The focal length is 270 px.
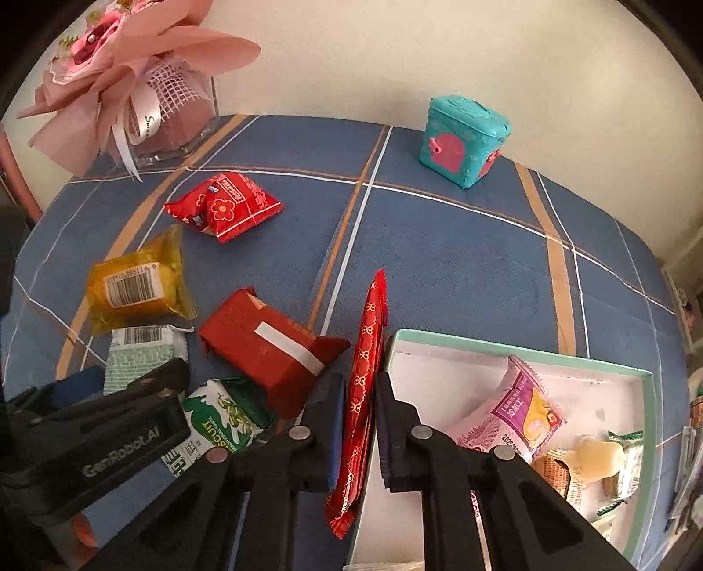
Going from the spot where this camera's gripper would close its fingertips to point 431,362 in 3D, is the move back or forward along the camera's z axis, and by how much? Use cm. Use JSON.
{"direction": "forward", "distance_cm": 3.6}

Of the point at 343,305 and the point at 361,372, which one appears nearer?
the point at 361,372

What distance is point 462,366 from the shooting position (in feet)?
0.541

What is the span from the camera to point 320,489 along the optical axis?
5.9 centimetres

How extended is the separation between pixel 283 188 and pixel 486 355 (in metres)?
0.219

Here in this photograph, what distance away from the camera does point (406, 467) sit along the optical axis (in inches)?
2.49

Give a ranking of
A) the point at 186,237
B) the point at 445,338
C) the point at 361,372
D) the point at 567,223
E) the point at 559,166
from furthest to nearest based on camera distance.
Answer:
the point at 559,166, the point at 567,223, the point at 186,237, the point at 445,338, the point at 361,372

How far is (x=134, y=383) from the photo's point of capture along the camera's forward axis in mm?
89

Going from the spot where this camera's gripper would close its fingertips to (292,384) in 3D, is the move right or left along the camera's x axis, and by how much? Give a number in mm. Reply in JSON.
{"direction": "left", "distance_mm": 35}

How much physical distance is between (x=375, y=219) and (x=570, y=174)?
0.364 metres

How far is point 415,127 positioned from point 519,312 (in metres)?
0.292

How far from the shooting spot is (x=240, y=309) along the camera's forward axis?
0.151 meters

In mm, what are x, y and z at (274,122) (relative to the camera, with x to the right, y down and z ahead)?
(-115, -265, 304)

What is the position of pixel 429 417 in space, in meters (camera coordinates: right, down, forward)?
(0.044, 0.066, 0.150)

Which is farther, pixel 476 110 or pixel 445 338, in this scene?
pixel 476 110

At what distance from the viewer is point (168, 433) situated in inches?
3.09

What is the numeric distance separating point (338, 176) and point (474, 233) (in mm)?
140

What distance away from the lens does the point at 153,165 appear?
25.5cm

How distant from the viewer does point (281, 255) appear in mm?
195

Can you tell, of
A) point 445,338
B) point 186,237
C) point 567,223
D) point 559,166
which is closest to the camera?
point 445,338

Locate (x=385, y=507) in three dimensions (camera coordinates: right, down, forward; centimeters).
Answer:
(1.7, 11.3, 12.4)

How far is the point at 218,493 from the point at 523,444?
0.456 feet

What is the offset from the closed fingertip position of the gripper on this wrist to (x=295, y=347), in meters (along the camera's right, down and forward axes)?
(-0.034, -0.016, 0.014)

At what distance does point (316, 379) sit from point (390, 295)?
0.078 m

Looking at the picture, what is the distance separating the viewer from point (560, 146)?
0.853 ft

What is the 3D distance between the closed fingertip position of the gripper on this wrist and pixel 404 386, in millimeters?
42

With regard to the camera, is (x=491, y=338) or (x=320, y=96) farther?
(x=320, y=96)
